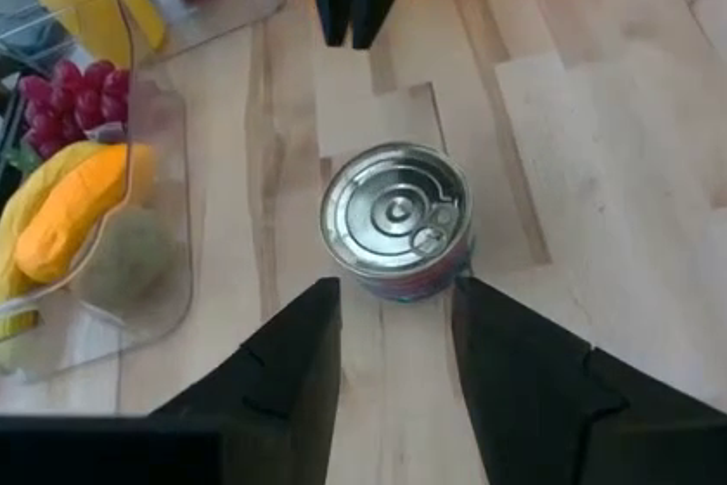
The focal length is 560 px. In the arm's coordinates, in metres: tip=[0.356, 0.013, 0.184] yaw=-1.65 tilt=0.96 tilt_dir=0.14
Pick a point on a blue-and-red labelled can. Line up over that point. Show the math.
Blue-and-red labelled can: at (398, 201)
Where the gripper would land: (492, 453)
Error right in the picture ≈ -0.029 m
Error up in the picture ≈ 0.119 m
Picture right, in the arm's axes = (cos(yaw), sin(yaw)) = (cos(-1.65), sin(-1.65)) = (-0.079, -0.997)
Picture up, in the arm's axes = (-sin(yaw), cos(yaw)) = (0.997, -0.079)
Move = error right × picture right + error up × picture up = -0.029 × (-0.079, -0.997) + 0.119 × (0.997, -0.079) = (0.121, 0.020) m
Target = tip + move = (0.356, 0.013) + (0.121, 0.020) = (0.477, 0.033) m
Length of the move = √(0.121² + 0.020²) = 0.123 m
Lined up before moving (within 0.02 m)? 0.123 ≥ 0.02, so no
